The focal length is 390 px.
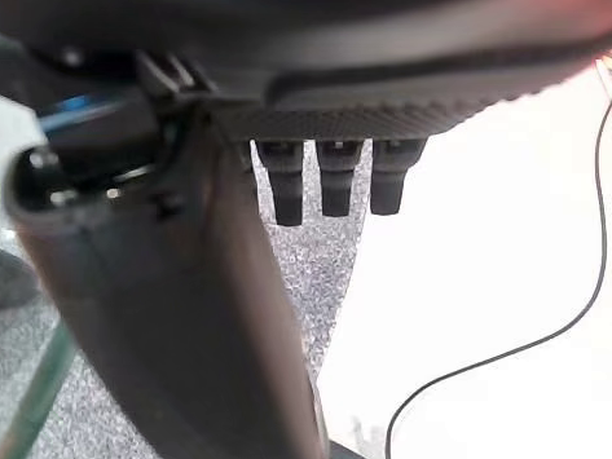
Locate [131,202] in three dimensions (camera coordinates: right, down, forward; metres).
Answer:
(-0.023, -0.004, 0.051)

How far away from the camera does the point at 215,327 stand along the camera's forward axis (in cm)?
6.3

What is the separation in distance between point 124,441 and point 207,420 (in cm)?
47.7

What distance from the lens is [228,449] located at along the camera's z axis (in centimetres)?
7.7

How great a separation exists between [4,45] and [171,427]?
6.3cm

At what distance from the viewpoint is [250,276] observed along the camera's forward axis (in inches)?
2.57

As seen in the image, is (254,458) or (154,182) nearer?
(154,182)

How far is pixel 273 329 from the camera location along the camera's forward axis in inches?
2.86

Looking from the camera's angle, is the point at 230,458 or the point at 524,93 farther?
the point at 230,458

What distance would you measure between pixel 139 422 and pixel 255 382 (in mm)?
22

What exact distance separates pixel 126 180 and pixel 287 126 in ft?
0.094

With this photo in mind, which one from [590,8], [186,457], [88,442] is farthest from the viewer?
[88,442]

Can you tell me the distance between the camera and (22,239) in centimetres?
5.1

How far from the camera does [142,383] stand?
0.064 metres

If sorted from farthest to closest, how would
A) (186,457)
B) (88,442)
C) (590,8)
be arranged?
1. (88,442)
2. (186,457)
3. (590,8)

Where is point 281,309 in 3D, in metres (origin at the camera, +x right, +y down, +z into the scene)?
(-0.005, 0.016, 0.076)

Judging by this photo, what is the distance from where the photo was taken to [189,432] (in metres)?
0.071

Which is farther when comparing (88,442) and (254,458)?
(88,442)

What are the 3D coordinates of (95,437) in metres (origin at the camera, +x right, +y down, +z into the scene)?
(-0.250, 0.247, 0.450)

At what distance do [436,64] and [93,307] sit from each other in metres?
0.057

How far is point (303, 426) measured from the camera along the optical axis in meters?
0.087

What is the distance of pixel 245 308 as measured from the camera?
0.065 m
